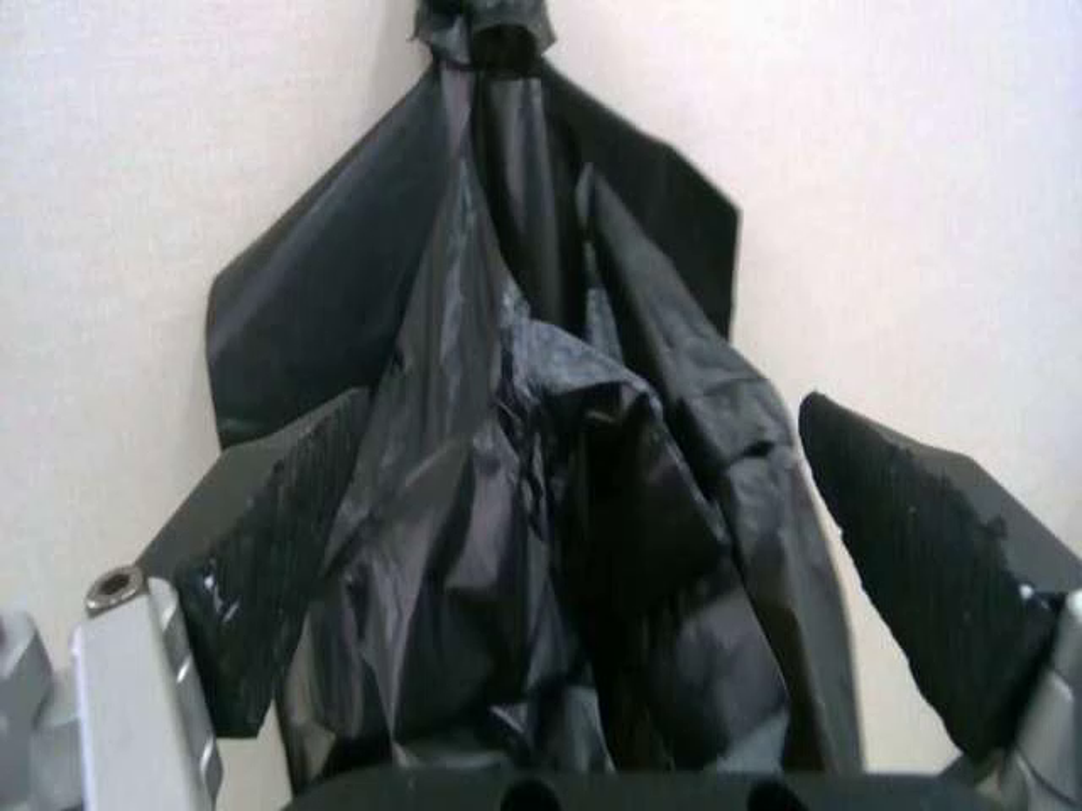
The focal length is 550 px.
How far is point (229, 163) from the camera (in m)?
0.239
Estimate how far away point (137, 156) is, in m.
0.225
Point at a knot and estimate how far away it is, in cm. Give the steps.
Pixel: (501, 34)
Endpoints: (416, 36), (553, 36)
Apparent size = 553 − 416 = 137 px
Real size ≈ 6.0 cm
Distance = focal length × real size / apparent size = 550 × 6.0 / 137 = 24.1 cm
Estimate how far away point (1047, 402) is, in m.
0.561
